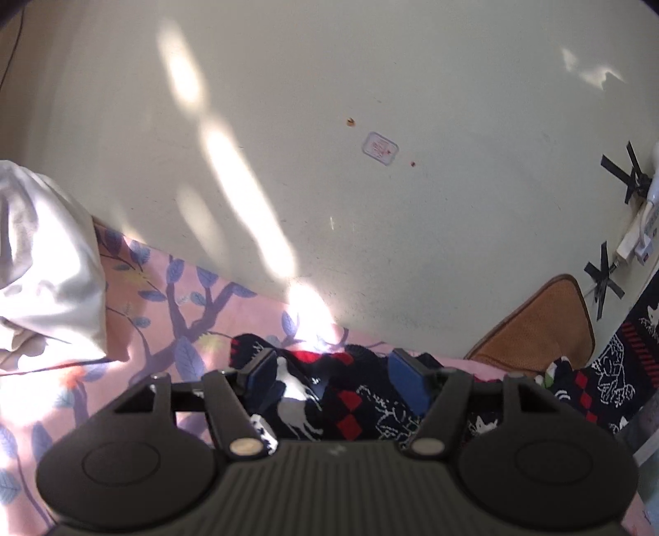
### Quick sanity check: the dark navy knitted garment at pixel (363, 396) more than 20 centimeters out from the camera?
(A) Yes
(B) No
A

### what is distance of the cream wall at pixel (371, 206) to the camera
(A) 20.6 centimeters
(B) 13.3 centimeters
(C) 31.8 centimeters
C

### distance from camera to the brown cushion at pixel (536, 330)?
(A) 72.7 centimeters
(B) 15.1 centimeters
(C) 43.1 centimeters
(D) 25.5 centimeters
C

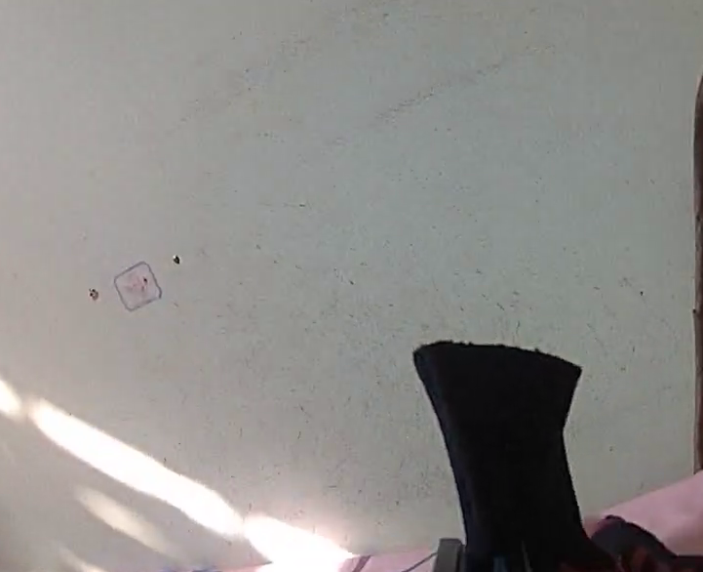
### Quick sanity check: the surface at (77, 37) more than 100 centimeters out from the camera?
(A) Yes
(B) No
B

### what is distance of the surface at (153, 195) to the camera
(A) 18.2 centimeters
(B) 61.8 centimeters
(C) 41.1 centimeters
(D) 27.4 centimeters
C

### distance from camera to the surface at (687, 306)?
(A) 30.7 centimeters
(B) 50.4 centimeters
A

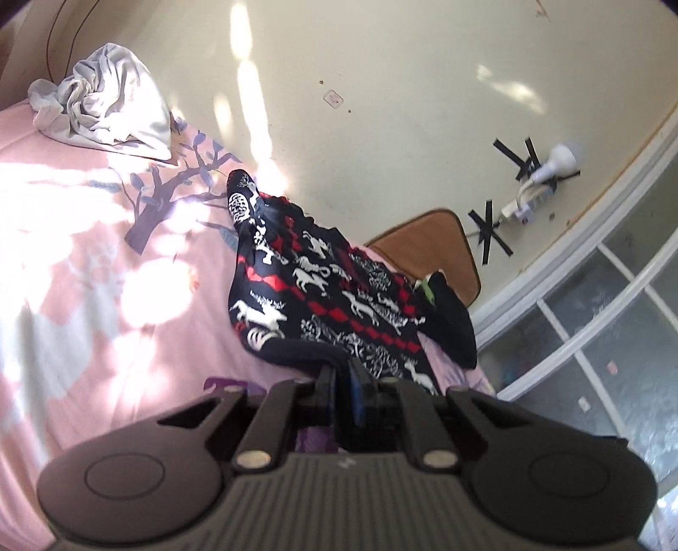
### Quick sanity check: the folded black garment at pixel (449, 322) more than 30 centimeters out from the camera?
(A) No
(B) Yes
B

### what is distance of the surface at (617, 316) to the camera
(A) 36.2 centimeters
(B) 62.3 centimeters
B

### distance from camera to the pink sheet at pixel (85, 254)?
(A) 52.5 centimeters
(B) 86.2 centimeters
(C) 32.0 centimeters
(D) 19.5 centimeters
D

